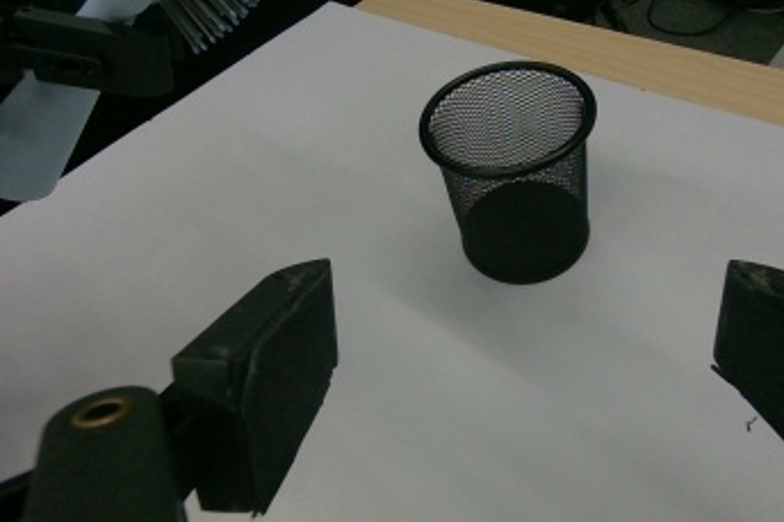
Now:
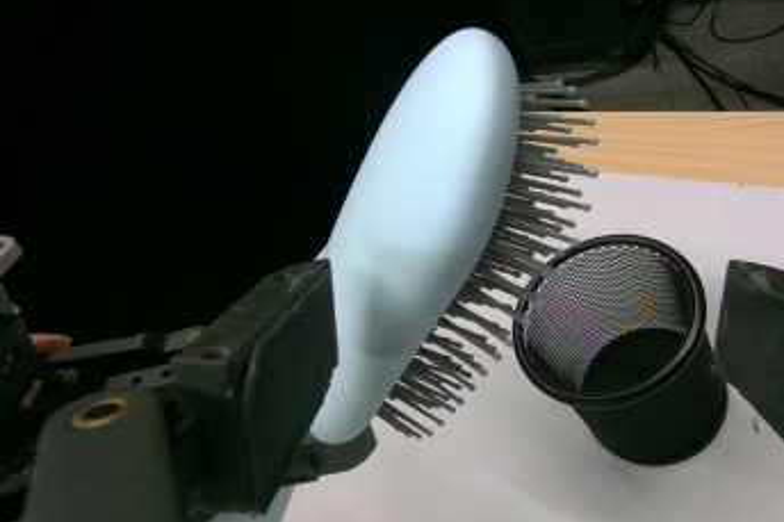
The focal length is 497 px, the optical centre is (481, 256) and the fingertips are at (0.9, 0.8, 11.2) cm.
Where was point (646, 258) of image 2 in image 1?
[559, 88]
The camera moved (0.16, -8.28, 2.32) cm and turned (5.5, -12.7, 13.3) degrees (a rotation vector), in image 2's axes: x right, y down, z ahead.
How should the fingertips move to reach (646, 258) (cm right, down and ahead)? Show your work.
Same point in image 1: (559, 88)
Lens distortion: small
Corrected for the turn = (559, 88) rotated by (-5.5, 12.7, -13.3) degrees = (635, 106)
Parallax in y = 106 - 258 = -152 px
Pixels from centre = 106 - 256 = -150 px
Depth = (focal length × move down - pixels from centre × move ahead) / parallax = (497 × (-8.28) - (-150) × 2.32) / (-152) = (-4115.16 - (-348)) / (-152) = -3767.16 / (-152) = 24.8 cm
Right of the camera = (x - centre x) × depth / focal length = (646 - 481) × 24.8 / 497 = 8.2 cm
Down from the camera = (y - centre y) × depth / focal length = (258 - 256) × 24.8 / 497 = 0.1 cm
Offset = (right, down, depth) - fingertips = (8.2, 0.1, 24.8) - (0.9, 0.8, 11.2) = (7.3, -0.7, 13.6) cm
Between the fingers? no
